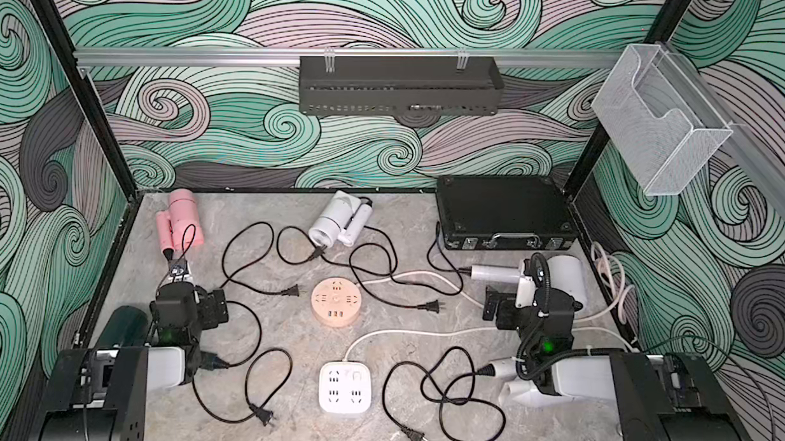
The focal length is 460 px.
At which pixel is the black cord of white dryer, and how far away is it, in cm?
(427, 305), 99.5 cm
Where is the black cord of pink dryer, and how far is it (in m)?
(178, 261), 0.845 m
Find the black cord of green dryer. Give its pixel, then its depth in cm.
(263, 415), 84.5 cm
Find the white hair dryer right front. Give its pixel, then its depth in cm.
(516, 388), 82.7 cm
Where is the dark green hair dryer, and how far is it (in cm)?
(126, 326), 92.4 cm
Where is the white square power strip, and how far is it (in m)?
(345, 387), 0.868 m
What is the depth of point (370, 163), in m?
1.217
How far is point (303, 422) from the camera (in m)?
0.854
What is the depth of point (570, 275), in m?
0.995
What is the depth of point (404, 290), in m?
1.041
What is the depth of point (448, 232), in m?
1.089
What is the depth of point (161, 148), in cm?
117.6
